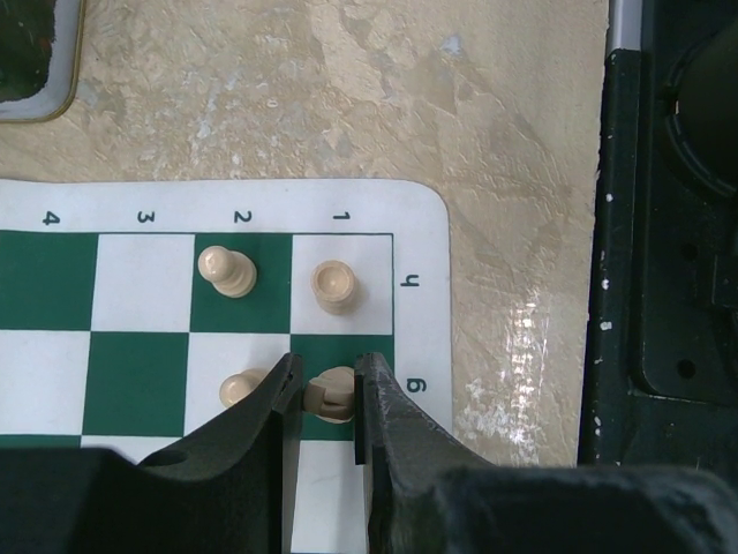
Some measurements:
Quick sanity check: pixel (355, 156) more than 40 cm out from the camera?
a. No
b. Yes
a
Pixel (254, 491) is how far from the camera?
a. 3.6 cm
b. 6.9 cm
b
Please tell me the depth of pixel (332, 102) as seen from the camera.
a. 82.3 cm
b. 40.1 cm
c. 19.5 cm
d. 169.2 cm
c
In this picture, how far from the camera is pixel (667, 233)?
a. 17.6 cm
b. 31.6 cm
a
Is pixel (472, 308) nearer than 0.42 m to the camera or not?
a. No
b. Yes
b
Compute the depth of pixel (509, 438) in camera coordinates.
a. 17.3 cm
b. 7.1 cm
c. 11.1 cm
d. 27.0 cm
a
